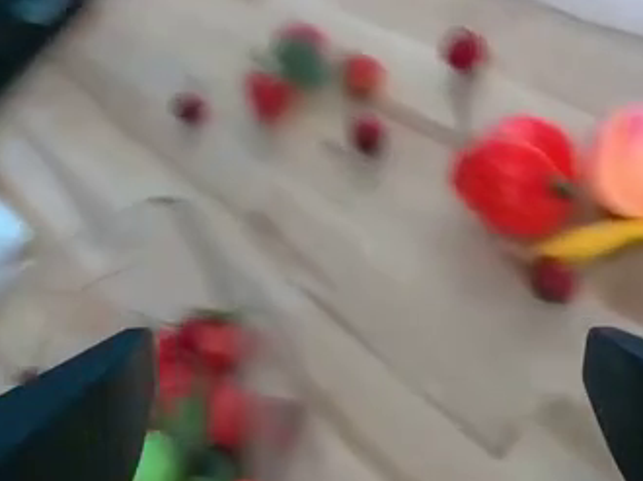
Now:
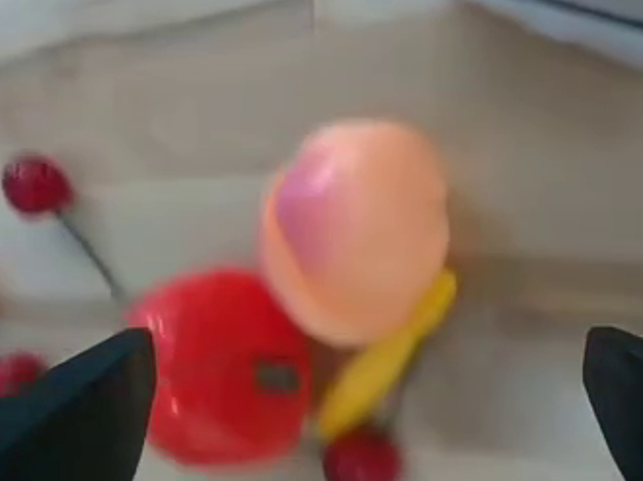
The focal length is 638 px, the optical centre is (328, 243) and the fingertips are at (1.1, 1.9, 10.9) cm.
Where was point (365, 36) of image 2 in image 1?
out of view
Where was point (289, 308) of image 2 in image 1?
[592, 169]
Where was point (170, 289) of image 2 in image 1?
[528, 119]
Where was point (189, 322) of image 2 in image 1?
[531, 139]
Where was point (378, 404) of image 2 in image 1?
[583, 261]
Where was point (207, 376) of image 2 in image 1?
[532, 164]
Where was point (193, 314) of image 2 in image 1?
[535, 137]
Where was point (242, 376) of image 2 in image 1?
[545, 181]
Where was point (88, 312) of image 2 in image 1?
[434, 130]
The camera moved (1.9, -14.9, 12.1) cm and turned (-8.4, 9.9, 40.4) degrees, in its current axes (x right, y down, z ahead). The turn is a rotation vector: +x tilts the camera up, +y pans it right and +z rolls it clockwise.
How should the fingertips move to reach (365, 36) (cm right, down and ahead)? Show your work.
Match in image 1: out of view, so can't triangulate
Estimated depth ≈ 19.9 cm
Right of the camera = (x - centre x) · depth / focal length = (365 - 328) · 19.9 / 638 = 1.2 cm
Down from the camera = (y - centre y) · depth / focal length = (36 - 243) · 19.9 / 638 = -6.5 cm
Offset = (right, down, depth) - fingertips = (1.2, -6.5, 19.9) - (1.1, 1.9, 10.9) = (0.1, -8.4, 9.0) cm
Between the fingers? no
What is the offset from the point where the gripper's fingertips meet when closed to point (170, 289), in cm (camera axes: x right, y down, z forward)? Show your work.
Match in image 1: (528, 119)
Lens distortion: small
Without the rotation = (528, 119) rotated by (8.4, -9.9, -40.4) degrees = (266, -37)
Disparity in y = -37 - 289 = -326 px
Pixels from centre = -37 - 243 = -280 px
Depth = (focal length · move down - pixels from centre · move ahead) / disparity = (638 · (-14.9) - (-280) · 12.1) / (-326) = (-9506.2 - (-3388)) / (-326) = -6118.2 / (-326) = 18.8 cm
Right of the camera = (x - centre x) · depth / focal length = (170 - 328) · 18.8 / 638 = -4.7 cm
Down from the camera = (y - centre y) · depth / focal length = (289 - 243) · 18.8 / 638 = 1.4 cm
Offset = (right, down, depth) - fingertips = (-4.7, 1.4, 18.8) - (1.1, 1.9, 10.9) = (-5.8, -0.5, 7.9) cm
Between the fingers? no
